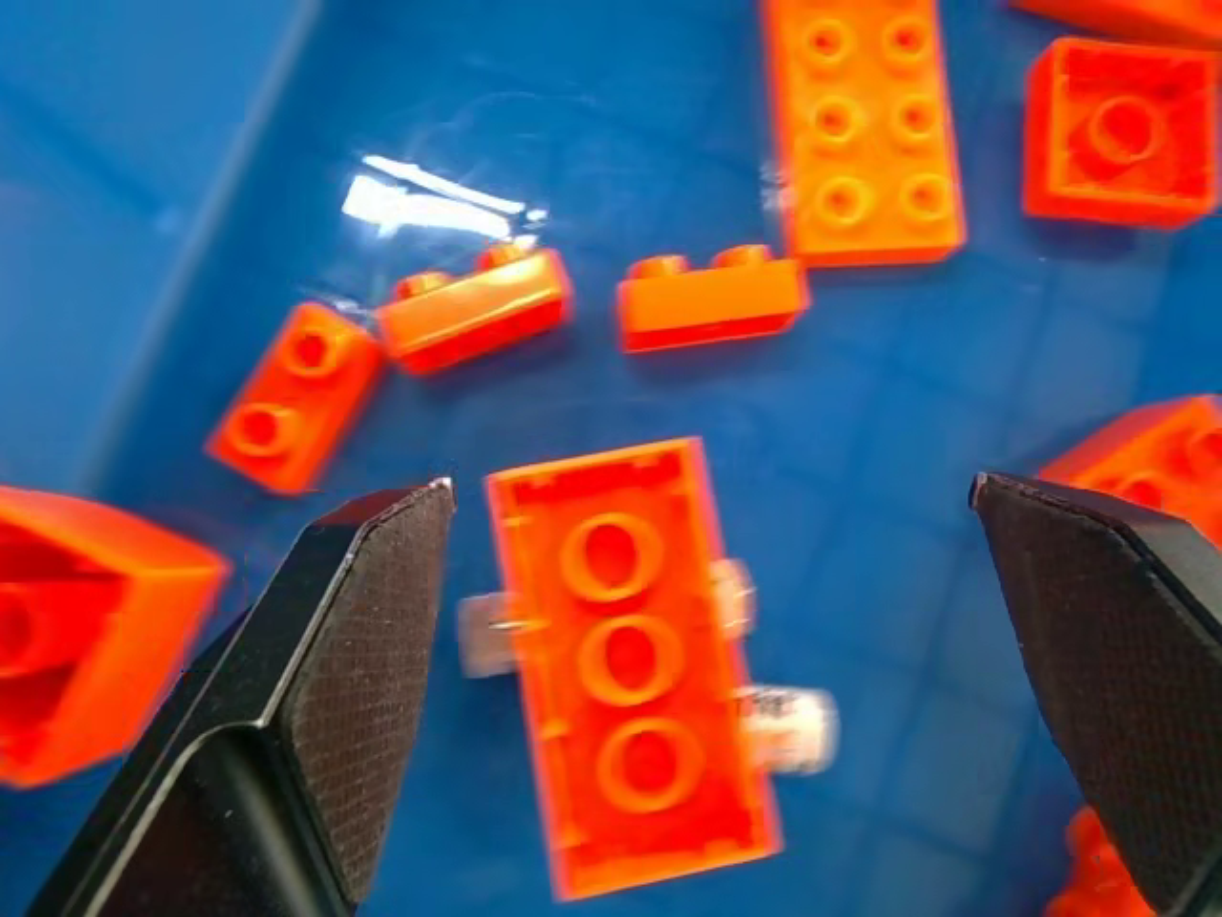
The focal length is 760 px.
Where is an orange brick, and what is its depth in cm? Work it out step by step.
Position in the image: (871, 195)
Endpoints: (778, 137), (951, 120)
Size in the image = √((951 − 778)² + (137 − 120)²) = 174 px
Physical size ≈ 3.2 cm
Depth = focal length × physical size / size in the image = 760 × 3.2 / 174 = 14.0 cm
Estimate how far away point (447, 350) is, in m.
0.129
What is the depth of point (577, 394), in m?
0.139
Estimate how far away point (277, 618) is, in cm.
6.5
